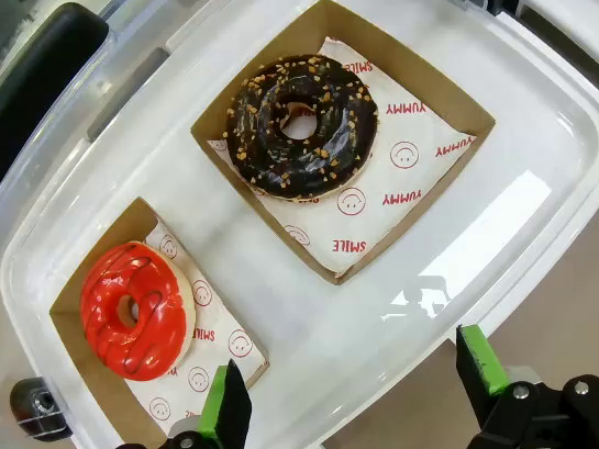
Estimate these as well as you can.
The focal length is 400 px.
lens-to-pixel 200,336 distance (millimeters)	255
depth reading for pixel 143,80 (millimeters)	287
pixel 502,327 depth estimate (millimeters)	219
depth at pixel 318,318 (millimeters)	242
pixel 44,437 camera range (millimeters)	244
pixel 422,83 z distance from camera (millimeters)	235
